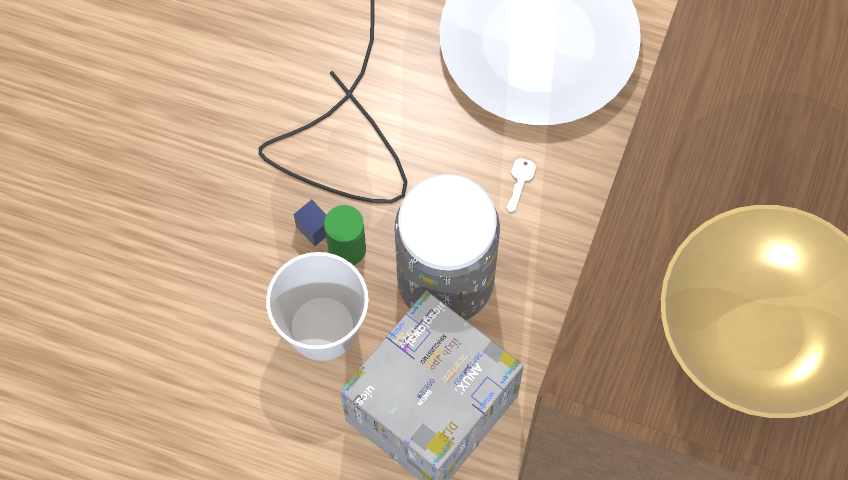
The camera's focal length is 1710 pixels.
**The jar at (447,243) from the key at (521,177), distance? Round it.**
About 0.2 metres

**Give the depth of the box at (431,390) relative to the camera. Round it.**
About 1.4 metres

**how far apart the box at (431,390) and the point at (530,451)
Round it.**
About 0.1 metres

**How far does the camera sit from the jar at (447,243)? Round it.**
About 1.4 metres

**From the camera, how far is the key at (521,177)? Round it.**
About 1.5 metres

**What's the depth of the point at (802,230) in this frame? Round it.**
About 1.2 metres

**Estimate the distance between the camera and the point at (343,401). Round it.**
About 1.4 metres

